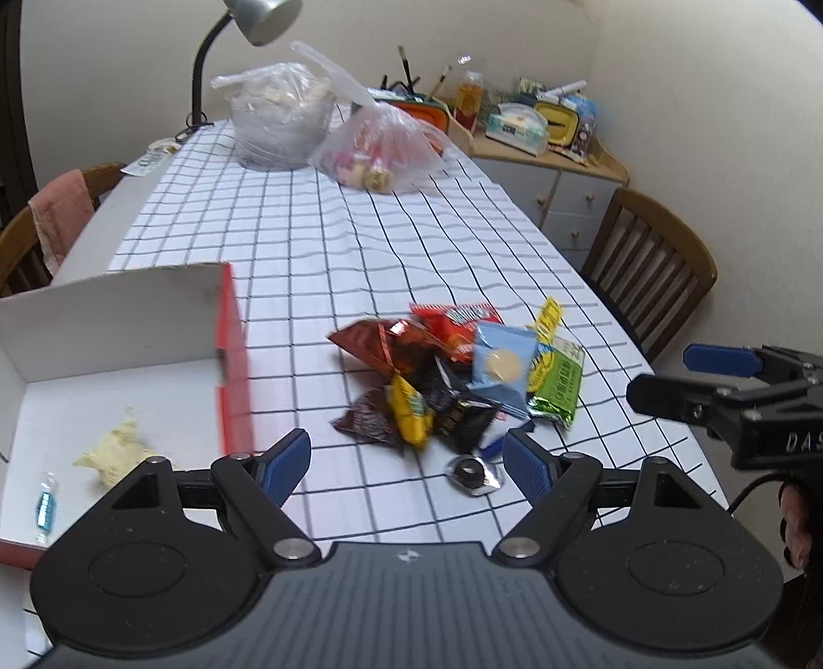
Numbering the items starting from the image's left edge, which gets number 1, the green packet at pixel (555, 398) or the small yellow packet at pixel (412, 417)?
The small yellow packet
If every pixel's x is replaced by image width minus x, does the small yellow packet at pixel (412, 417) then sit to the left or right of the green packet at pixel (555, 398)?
Right
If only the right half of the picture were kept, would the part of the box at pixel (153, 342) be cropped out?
Yes
